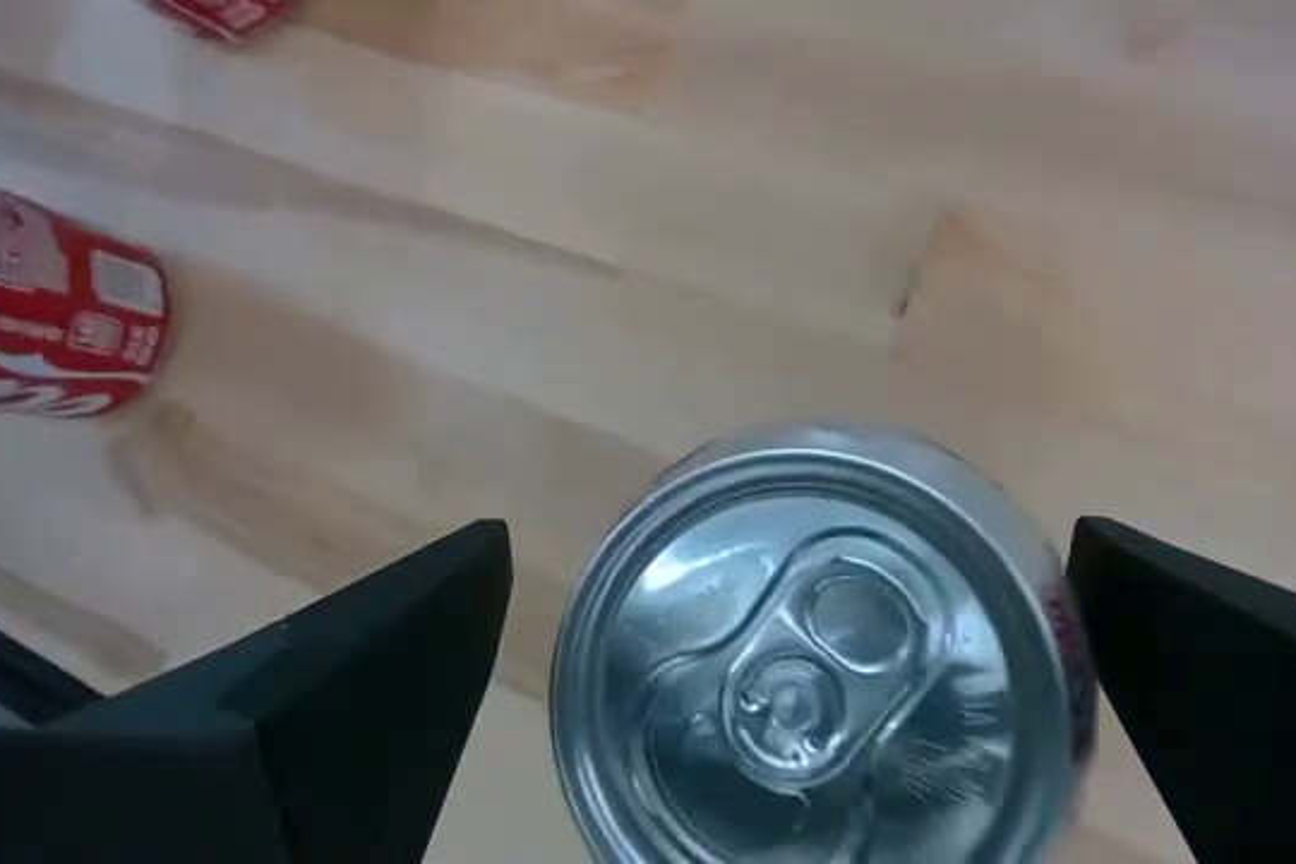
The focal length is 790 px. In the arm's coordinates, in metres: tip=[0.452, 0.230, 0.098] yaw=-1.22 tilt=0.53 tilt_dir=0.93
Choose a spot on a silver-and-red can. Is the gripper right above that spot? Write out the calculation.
Silver-and-red can: at (70, 310)
Spot straight below the gripper: (810, 566)
Gap right in the image ≈ -0.230 m
Gap up in the image ≈ 0.063 m
Image right, in the arm's axes = (cos(yaw), sin(yaw)) = (cos(-1.22), sin(-1.22)) = (0.344, -0.939)
Image up, in the arm's axes = (-sin(yaw), cos(yaw)) = (0.939, 0.344)
Move = gap right * image right + gap up * image up = -0.230 * (0.344, -0.939) + 0.063 * (0.939, 0.344) = (-0.020, 0.238) m
New position = tip + move = (0.452, 0.230) + (-0.020, 0.238) = (0.432, 0.468) m
Length of the move = sqrt((-0.020)^2 + 0.238^2) = 0.239 m
Lined up (within 0.02 m)? 0.239 >= 0.02, so no
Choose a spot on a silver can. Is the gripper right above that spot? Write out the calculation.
Silver can: at (822, 673)
Spot straight below the gripper: (810, 566)
Gap right in the image ≈ 0.006 m
Gap up in the image ≈ -0.009 m
Image right, in the arm's axes = (cos(yaw), sin(yaw)) = (cos(-1.22), sin(-1.22)) = (0.344, -0.939)
Image up, in the arm's axes = (-sin(yaw), cos(yaw)) = (0.939, 0.344)
Move = gap right * image right + gap up * image up = 0.006 * (0.344, -0.939) + (-0.009) * (0.939, 0.344) = (-0.006, -0.009) m
New position = tip + move = (0.452, 0.230) + (-0.006, -0.009) = (0.446, 0.221) m
Length of the move = sqrt((-0.006)^2 + (-0.009)^2) = 0.011 m
Lined up (within 0.02 m)? 0.011 < 0.02, so yes
